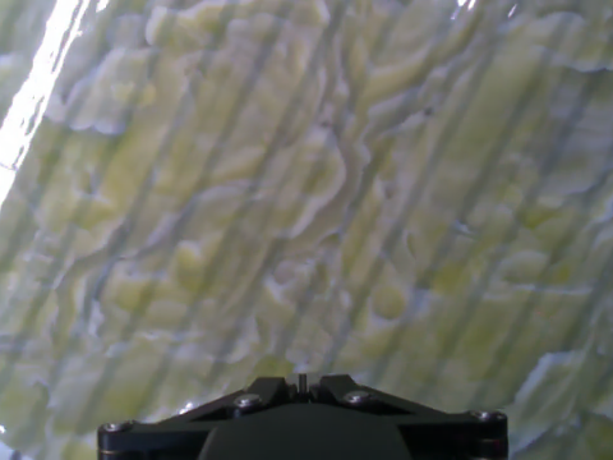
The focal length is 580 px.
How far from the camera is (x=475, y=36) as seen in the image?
17.50 inches

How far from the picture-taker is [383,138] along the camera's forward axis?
45.7 centimetres

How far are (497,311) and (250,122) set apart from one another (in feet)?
0.816

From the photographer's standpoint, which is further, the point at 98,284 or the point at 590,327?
the point at 98,284

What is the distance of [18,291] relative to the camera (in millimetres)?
494

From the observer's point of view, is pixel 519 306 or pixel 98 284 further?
pixel 98 284

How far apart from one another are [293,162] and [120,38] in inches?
6.76

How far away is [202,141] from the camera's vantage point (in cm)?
47.0

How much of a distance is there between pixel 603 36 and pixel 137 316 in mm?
430

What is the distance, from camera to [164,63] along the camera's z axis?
1.534 feet

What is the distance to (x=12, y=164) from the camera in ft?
1.593

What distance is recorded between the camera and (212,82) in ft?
1.527

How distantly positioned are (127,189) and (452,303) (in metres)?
0.281

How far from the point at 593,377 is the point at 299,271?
0.247 meters

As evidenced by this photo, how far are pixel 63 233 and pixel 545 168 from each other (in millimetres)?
395

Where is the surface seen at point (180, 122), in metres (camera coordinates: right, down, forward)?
(-0.102, -0.088, 0.470)

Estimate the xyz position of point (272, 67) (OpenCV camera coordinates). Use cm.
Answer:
(-2.7, -13.0, 46.0)

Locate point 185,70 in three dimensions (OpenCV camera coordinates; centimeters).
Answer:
(-9.7, -12.8, 46.7)

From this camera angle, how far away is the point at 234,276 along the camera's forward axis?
476 mm

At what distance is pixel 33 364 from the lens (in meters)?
0.497
